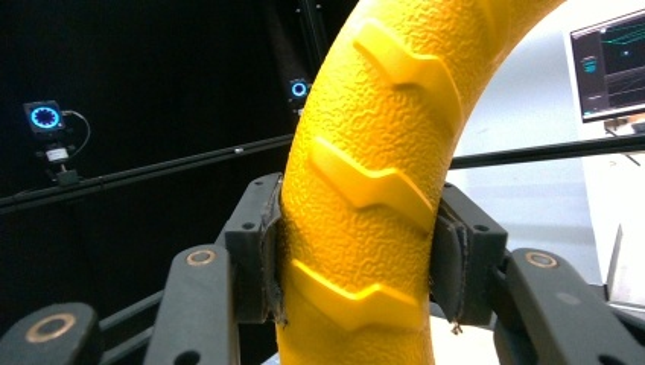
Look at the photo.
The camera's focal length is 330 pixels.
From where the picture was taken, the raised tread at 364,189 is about 73 mm away.
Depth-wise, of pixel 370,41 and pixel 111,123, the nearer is pixel 370,41.
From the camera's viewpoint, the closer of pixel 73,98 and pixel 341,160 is pixel 341,160.
